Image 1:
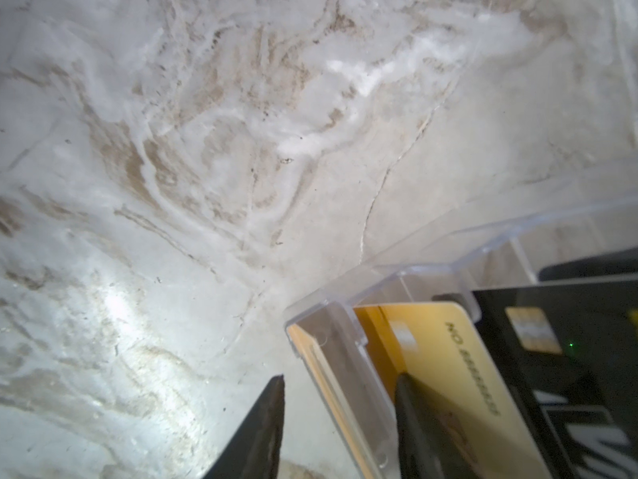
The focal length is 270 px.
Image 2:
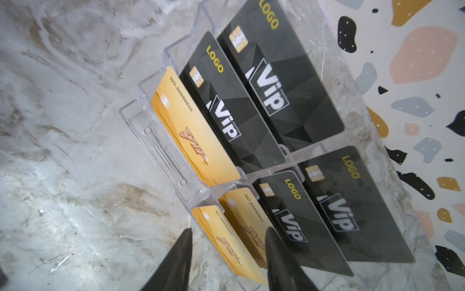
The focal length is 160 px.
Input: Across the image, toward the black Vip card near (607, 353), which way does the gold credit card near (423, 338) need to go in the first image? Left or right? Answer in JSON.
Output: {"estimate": "right"}
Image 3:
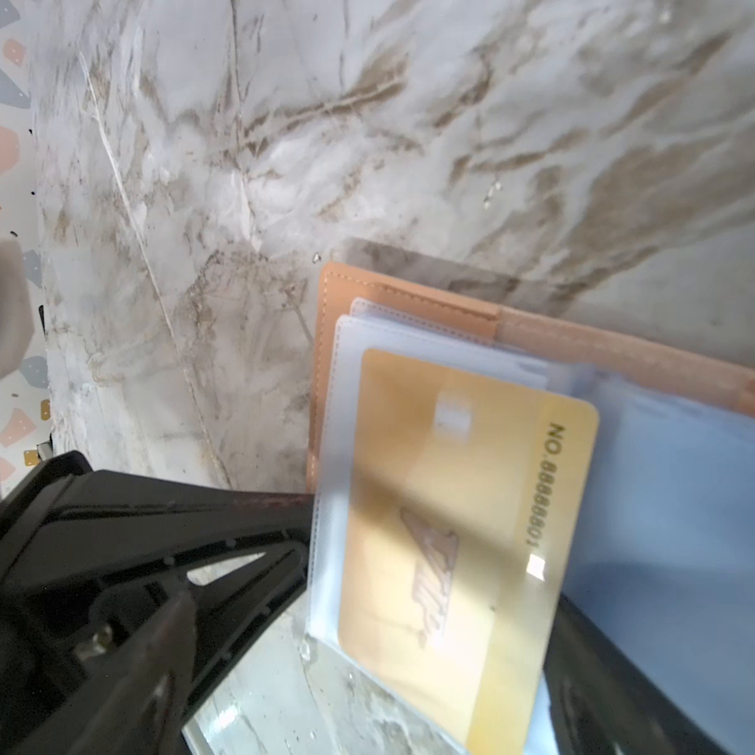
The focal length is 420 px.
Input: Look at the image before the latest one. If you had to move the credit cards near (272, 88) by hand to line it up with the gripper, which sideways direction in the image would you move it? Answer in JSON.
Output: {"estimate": "left"}
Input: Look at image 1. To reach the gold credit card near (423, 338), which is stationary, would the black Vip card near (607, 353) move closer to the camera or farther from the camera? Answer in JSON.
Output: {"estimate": "farther"}
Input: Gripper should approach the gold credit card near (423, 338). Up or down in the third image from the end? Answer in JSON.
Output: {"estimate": "up"}
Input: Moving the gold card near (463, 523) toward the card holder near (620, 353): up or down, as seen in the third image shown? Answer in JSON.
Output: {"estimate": "up"}
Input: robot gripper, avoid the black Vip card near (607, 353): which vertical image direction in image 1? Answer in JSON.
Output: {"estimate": "down"}
